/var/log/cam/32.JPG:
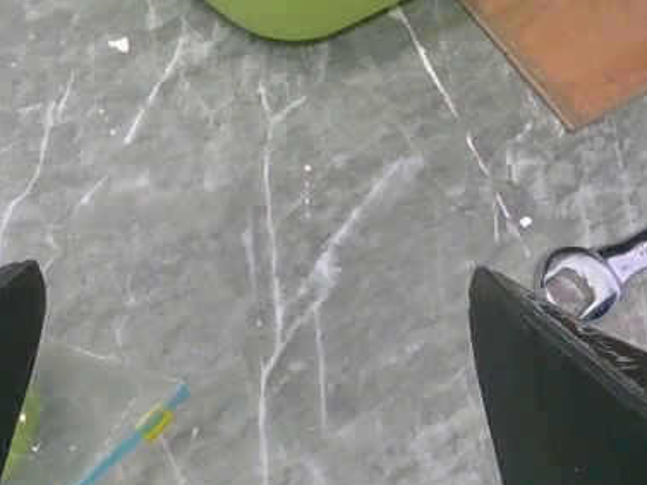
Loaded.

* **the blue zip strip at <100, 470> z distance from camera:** 13.1 in
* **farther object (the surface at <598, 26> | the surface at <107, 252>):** the surface at <598, 26>
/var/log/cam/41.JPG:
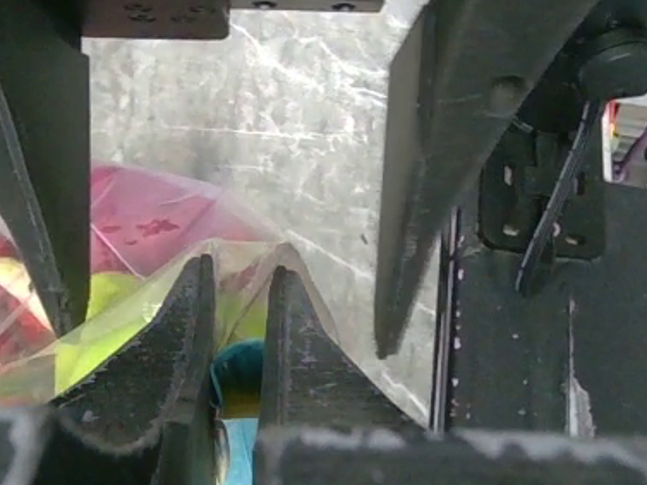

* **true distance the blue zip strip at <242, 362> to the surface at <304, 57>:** 14.4 in
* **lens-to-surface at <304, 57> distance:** 17.8 in
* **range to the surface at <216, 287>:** 5.0 in
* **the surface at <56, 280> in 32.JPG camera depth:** 14.5 in
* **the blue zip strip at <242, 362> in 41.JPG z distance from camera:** 4.3 in
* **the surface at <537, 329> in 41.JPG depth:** 16.0 in
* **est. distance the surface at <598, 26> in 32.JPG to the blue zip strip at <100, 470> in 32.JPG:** 15.7 in
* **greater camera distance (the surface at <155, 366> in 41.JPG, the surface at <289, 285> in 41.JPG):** the surface at <289, 285> in 41.JPG
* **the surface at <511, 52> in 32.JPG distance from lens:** 18.4 in
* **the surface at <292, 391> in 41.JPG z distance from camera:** 3.3 in
